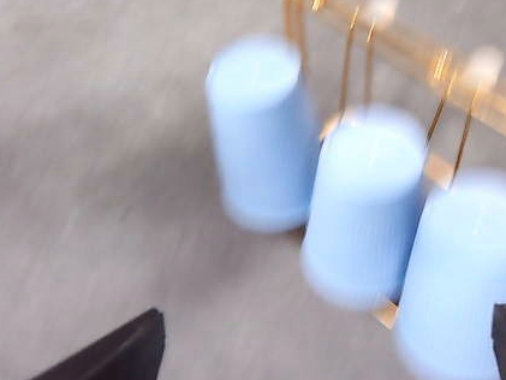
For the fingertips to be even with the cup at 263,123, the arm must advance 0.197 meters.
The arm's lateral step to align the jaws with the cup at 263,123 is 0.037 meters left.
